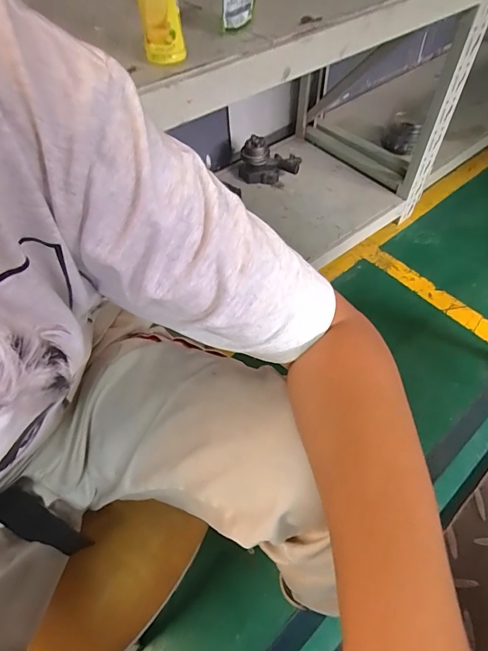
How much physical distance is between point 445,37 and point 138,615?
6.832 ft

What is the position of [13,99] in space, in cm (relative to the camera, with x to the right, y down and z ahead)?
(-9.0, -8.8, 15.5)

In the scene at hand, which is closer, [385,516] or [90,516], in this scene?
[385,516]

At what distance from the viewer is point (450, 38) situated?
1.559 metres

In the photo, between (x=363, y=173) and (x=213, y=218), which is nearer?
(x=213, y=218)

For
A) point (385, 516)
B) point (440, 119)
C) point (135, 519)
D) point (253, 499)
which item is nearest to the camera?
point (385, 516)

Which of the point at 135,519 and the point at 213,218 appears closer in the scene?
the point at 213,218

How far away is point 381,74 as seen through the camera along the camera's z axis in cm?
157.1

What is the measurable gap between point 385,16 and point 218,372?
787mm

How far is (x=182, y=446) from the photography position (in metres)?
0.311

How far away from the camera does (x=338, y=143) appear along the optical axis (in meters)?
1.512

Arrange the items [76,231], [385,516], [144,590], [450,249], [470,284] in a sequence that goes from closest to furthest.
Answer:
[385,516] < [76,231] < [144,590] < [470,284] < [450,249]

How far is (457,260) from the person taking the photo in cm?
138.8

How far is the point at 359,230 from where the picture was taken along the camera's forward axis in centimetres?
132.9

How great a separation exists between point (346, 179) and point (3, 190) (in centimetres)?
144.9

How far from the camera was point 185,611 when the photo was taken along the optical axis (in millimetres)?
823

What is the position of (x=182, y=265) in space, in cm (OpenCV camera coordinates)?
(-3.3, -3.3, 21.1)

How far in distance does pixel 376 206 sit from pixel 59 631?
1374 mm

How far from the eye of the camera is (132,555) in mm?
505

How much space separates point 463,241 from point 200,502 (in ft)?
4.758

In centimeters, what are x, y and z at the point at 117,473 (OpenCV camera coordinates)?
(-12.7, 14.8, 37.8)

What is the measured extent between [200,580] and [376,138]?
5.321 feet

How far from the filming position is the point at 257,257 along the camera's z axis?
0.225 metres
